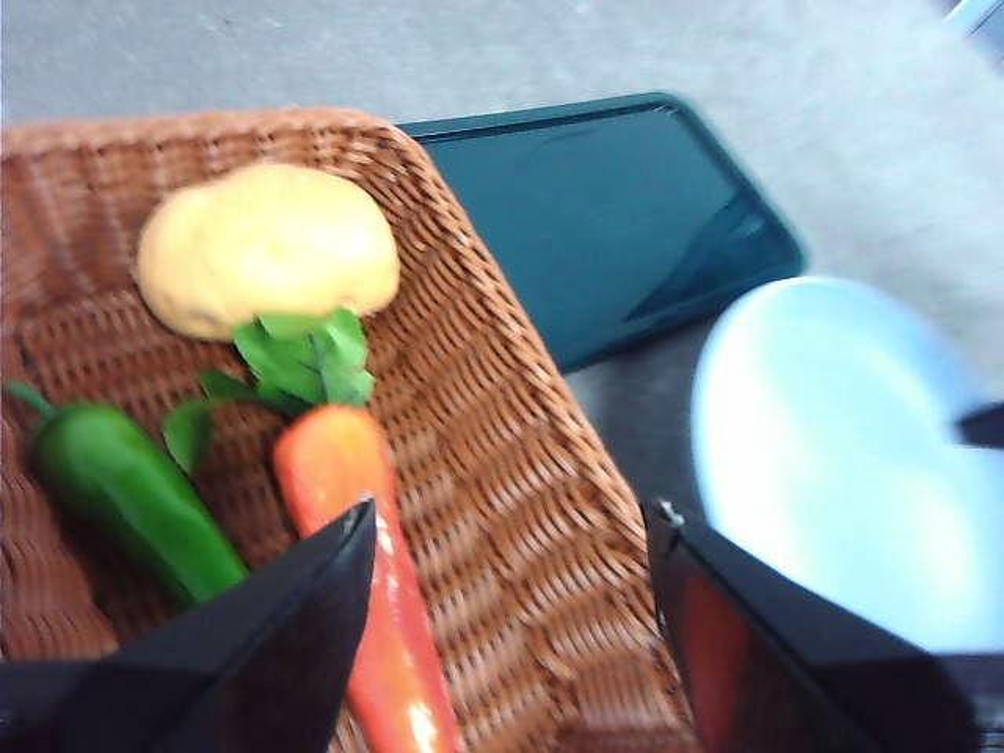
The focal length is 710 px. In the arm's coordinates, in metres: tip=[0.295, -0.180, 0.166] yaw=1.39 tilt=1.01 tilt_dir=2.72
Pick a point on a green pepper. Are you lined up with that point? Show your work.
Green pepper: pixel (96, 458)
Spot straight below the gripper: (364, 689)
Gap right in the image ≈ -0.095 m
Gap up in the image ≈ 0.052 m
Image right, in the arm's axes = (cos(yaw), sin(yaw)) = (cos(1.39), sin(1.39)) = (0.180, 0.984)
Image up, in the arm's axes = (-sin(yaw), cos(yaw)) = (-0.984, 0.180)
Move = gap right × image right + gap up × image up = -0.095 × (0.180, 0.984) + 0.052 × (-0.984, 0.180) = (-0.068, -0.084) m
Goal = tip + move = (0.295, -0.180) + (-0.068, -0.084) = (0.227, -0.264) m
Distance to move = √((-0.068)² + (-0.084)²) = 0.108 m
Lined up (within 0.02 m)? 0.108 ≥ 0.02, so no
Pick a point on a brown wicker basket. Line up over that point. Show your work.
Brown wicker basket: pixel (518, 505)
Spot straight below the gripper: (364, 689)
Gap right in the image ≈ 0.046 m
Gap up in the image ≈ 0.063 m
Image right, in the arm's axes = (cos(yaw), sin(yaw)) = (cos(1.39), sin(1.39)) = (0.180, 0.984)
Image up, in the arm's axes = (-sin(yaw), cos(yaw)) = (-0.984, 0.180)
Move = gap right × image right + gap up × image up = 0.046 × (0.180, 0.984) + 0.063 × (-0.984, 0.180) = (-0.054, 0.057) m
Goal = tip + move = (0.295, -0.180) + (-0.054, 0.057) = (0.241, -0.123) m
Distance to move = √((-0.054)² + 0.057²) = 0.079 m
Already lined up (within 0.02 m)? 0.079 ≥ 0.02, so no
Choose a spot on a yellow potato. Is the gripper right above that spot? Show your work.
Yellow potato: pixel (267, 239)
Spot straight below the gripper: (364, 689)
Gap right in the image ≈ -0.062 m
Gap up in the image ≈ 0.128 m
Image right, in the arm's axes = (cos(yaw), sin(yaw)) = (cos(1.39), sin(1.39)) = (0.180, 0.984)
Image up, in the arm's axes = (-sin(yaw), cos(yaw)) = (-0.984, 0.180)
Move = gap right × image right + gap up × image up = -0.062 × (0.180, 0.984) + 0.128 × (-0.984, 0.180) = (-0.137, -0.038) m
Goal = tip + move = (0.295, -0.180) + (-0.137, -0.038) = (0.158, -0.218) m
Distance to move = √((-0.137)² + (-0.038)²) = 0.142 m
Lined up (within 0.02 m)? 0.142 ≥ 0.02, so no
